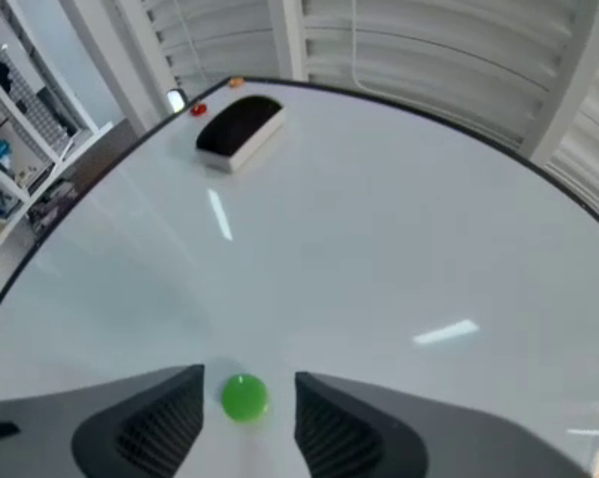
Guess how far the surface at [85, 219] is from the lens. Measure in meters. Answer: Approx. 0.210 m.
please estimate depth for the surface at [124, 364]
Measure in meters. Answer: Approx. 0.127 m.
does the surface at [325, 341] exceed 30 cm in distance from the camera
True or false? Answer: False.
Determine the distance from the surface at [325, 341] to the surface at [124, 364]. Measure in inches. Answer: Approx. 6.2 in.
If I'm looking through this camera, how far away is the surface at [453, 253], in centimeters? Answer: Approx. 18.0 cm.
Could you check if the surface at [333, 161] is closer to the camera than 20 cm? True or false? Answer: False.
